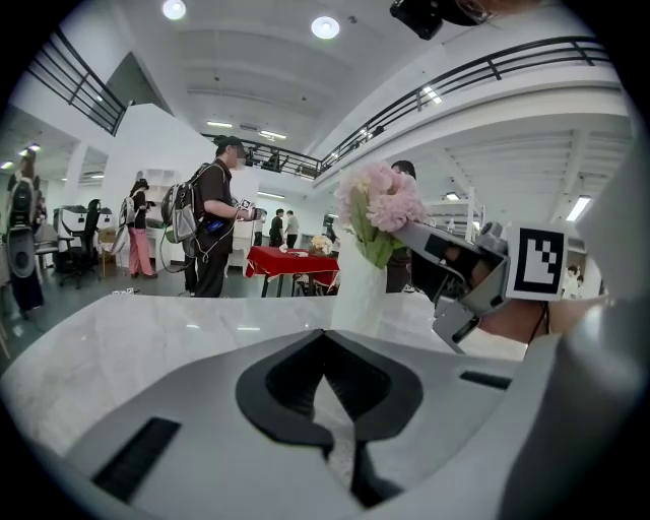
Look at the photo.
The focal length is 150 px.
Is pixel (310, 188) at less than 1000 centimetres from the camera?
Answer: Yes.
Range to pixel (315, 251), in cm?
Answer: 163.1 centimetres, roughly.
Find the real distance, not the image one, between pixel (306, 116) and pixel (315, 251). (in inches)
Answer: About 249.5 inches.
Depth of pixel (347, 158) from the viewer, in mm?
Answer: Its depth is about 2823 millimetres.
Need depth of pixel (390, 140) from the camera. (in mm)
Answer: The depth is 1881 millimetres.
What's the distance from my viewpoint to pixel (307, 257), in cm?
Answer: The camera is 147.8 centimetres from pixel (307, 257).
